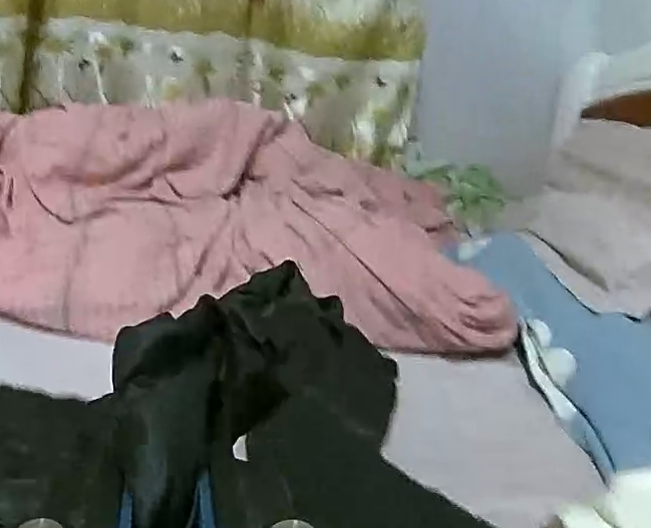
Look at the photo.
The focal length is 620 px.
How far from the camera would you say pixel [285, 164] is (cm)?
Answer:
89.6 centimeters
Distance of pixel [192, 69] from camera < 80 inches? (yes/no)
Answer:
yes
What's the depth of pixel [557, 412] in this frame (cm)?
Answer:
62.0 centimeters
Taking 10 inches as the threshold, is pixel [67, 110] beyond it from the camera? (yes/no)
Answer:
yes
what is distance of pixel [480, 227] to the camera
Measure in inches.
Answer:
50.0 inches
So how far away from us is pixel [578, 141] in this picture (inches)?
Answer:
48.1 inches
